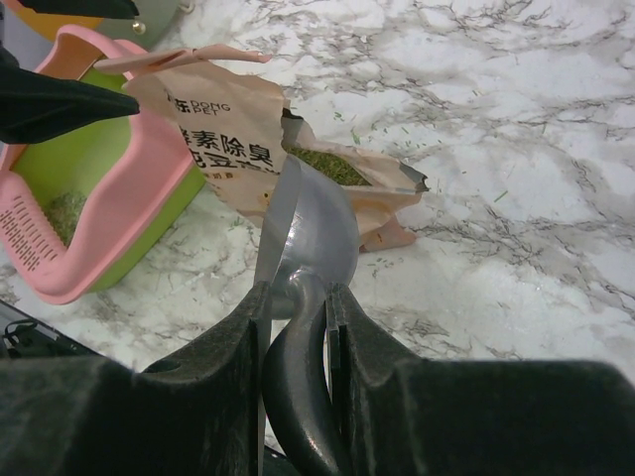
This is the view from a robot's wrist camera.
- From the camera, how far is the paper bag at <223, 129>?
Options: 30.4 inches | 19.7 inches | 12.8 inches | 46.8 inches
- 12.8 inches
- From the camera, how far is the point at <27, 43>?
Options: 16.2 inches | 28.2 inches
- 28.2 inches
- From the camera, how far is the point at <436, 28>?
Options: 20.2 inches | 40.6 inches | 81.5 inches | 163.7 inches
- 20.2 inches
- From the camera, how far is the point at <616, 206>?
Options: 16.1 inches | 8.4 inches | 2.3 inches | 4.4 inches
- 16.1 inches
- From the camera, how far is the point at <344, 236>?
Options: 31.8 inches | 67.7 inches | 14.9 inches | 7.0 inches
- 7.0 inches
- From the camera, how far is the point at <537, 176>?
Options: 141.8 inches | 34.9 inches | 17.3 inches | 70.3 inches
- 17.3 inches
